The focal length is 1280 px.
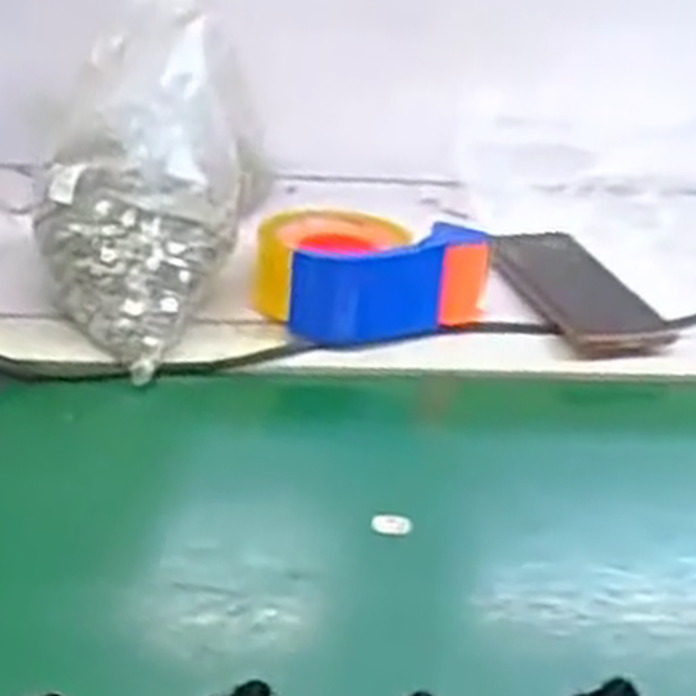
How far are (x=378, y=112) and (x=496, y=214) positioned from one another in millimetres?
181

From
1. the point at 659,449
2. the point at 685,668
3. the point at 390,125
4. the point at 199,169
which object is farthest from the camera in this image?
the point at 390,125

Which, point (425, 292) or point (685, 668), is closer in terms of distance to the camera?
point (685, 668)

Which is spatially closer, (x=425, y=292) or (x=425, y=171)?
(x=425, y=292)

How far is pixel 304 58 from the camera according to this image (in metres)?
1.134

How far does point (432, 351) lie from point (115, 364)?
0.219 metres

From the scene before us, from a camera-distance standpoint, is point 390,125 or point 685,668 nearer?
point 685,668

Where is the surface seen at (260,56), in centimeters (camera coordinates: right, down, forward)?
(-7.6, -24.8, 112.3)

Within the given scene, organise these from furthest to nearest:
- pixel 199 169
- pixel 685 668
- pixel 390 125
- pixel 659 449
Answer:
pixel 390 125 → pixel 659 449 → pixel 199 169 → pixel 685 668

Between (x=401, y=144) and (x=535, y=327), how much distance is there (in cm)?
32.8

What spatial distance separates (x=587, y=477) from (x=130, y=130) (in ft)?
1.227

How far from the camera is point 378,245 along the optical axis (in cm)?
89.7

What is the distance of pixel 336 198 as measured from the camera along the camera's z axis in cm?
108.1

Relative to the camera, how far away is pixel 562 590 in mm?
713

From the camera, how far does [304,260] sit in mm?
857

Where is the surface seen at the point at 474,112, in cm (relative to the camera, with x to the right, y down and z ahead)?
(10.9, -20.5, 116.6)

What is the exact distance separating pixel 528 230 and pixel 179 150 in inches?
15.16

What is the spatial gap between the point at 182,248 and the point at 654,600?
0.359 m

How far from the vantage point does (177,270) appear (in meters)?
0.820

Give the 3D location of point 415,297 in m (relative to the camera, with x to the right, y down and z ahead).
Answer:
(0.044, -0.033, 0.875)

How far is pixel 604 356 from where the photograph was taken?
0.900 m

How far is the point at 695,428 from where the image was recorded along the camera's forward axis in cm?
86.5

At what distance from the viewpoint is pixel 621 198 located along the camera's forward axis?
1.093 meters
